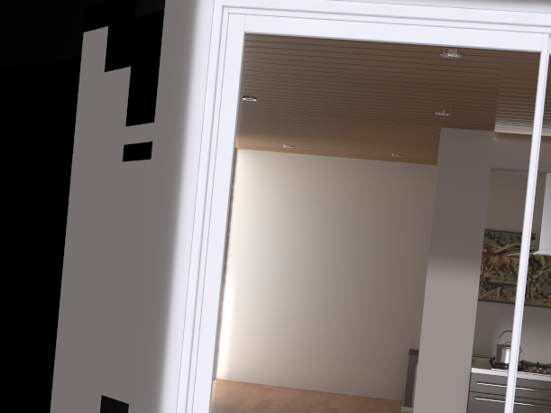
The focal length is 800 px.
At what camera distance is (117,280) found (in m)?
2.88

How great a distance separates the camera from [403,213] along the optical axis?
9016mm

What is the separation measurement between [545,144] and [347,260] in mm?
3533

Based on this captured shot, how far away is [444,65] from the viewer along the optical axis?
4.02 meters

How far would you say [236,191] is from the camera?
30.8ft

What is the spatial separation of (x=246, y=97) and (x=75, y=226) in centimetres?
289

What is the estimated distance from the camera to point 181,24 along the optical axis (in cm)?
288

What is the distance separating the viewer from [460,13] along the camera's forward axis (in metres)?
2.70

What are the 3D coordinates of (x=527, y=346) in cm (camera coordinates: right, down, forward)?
(280, 156, 869)

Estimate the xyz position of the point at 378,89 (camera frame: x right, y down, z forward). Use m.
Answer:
(0.62, -0.70, 4.85)

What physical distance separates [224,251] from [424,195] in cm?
642

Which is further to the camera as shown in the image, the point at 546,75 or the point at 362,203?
the point at 362,203

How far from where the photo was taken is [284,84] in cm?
501

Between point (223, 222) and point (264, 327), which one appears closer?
point (223, 222)

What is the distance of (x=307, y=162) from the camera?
9.25 meters

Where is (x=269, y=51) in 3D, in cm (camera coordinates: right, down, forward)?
(-3, -79, 415)

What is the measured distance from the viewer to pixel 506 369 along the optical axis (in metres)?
5.88

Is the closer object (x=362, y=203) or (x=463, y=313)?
(x=463, y=313)

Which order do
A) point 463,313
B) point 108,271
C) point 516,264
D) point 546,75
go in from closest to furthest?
point 546,75 → point 108,271 → point 463,313 → point 516,264

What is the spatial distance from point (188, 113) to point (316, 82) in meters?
2.09

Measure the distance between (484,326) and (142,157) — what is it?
672 centimetres

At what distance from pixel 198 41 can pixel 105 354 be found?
116cm

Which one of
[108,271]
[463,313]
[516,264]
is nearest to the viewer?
[108,271]
